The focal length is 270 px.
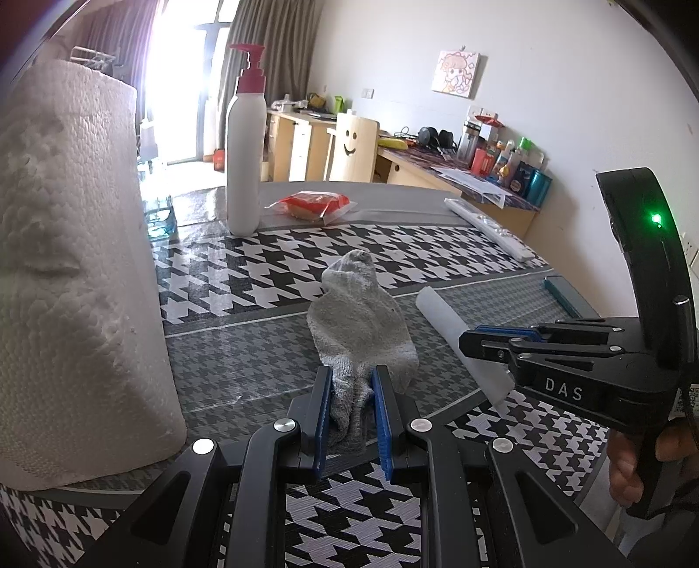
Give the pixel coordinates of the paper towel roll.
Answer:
(74, 261)

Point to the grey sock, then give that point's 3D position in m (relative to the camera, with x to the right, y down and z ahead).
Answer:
[360,318], at (0.005, 0.009, 0.173)

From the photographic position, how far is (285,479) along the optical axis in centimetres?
6.4

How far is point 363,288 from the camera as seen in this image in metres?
0.191

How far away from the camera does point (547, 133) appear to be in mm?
736

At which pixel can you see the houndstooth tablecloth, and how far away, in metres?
(245, 271), 0.222 metres

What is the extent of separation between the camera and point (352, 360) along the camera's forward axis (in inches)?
5.57

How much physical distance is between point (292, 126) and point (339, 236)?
2.329m

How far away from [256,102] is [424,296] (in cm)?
23.4

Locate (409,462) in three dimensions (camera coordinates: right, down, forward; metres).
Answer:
(0.016, 0.045, 0.066)

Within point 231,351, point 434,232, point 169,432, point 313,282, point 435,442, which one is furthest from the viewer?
point 434,232

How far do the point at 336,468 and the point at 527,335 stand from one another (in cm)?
13.8

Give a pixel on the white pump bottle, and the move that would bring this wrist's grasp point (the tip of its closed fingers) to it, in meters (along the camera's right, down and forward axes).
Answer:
(245, 148), offset (-0.096, -0.176, 0.070)

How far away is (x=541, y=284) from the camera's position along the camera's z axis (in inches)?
12.88

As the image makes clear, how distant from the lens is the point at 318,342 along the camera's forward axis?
154mm

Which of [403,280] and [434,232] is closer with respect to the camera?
[403,280]

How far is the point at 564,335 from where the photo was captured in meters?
0.141

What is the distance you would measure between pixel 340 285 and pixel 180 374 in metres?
0.128

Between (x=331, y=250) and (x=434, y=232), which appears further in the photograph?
(x=434, y=232)

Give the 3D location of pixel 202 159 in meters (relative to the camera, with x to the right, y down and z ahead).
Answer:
(-2.019, -1.959, 2.854)

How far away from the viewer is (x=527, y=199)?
885 millimetres
